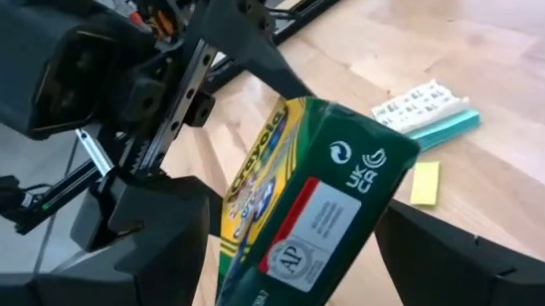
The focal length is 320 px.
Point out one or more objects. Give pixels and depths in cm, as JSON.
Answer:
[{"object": "yellow eraser", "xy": [425, 183], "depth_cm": 29.3}]

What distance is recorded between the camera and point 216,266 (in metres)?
0.353

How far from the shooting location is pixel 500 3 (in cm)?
40.1

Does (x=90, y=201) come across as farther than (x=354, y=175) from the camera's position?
Yes

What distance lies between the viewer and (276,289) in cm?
8.9

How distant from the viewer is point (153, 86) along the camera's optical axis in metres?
0.151

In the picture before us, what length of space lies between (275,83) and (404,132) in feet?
0.733

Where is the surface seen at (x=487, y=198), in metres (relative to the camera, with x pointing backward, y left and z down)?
(-0.265, -0.173, 0.037)

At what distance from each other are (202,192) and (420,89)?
0.939 ft

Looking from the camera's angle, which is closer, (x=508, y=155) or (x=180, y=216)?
(x=180, y=216)

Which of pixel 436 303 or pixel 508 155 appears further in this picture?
pixel 508 155

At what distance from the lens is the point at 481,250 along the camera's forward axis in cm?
6.8

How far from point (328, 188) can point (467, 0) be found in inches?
18.79

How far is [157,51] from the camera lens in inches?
6.21

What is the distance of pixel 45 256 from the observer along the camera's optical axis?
2290mm

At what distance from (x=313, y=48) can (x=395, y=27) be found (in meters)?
0.134

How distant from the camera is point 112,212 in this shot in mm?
165

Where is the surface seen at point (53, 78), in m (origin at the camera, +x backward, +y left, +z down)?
(-0.115, 0.082, -0.028)
